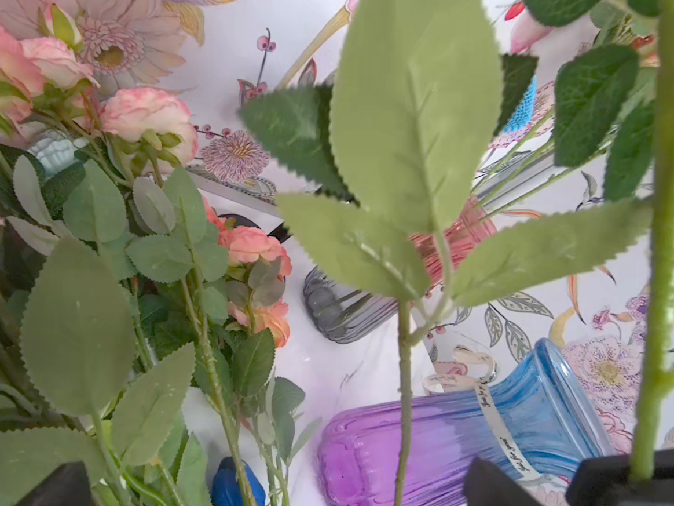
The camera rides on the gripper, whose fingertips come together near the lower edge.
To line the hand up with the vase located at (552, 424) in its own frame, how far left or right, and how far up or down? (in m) right 0.179m / down 0.114m
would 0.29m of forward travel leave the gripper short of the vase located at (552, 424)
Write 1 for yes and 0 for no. 0
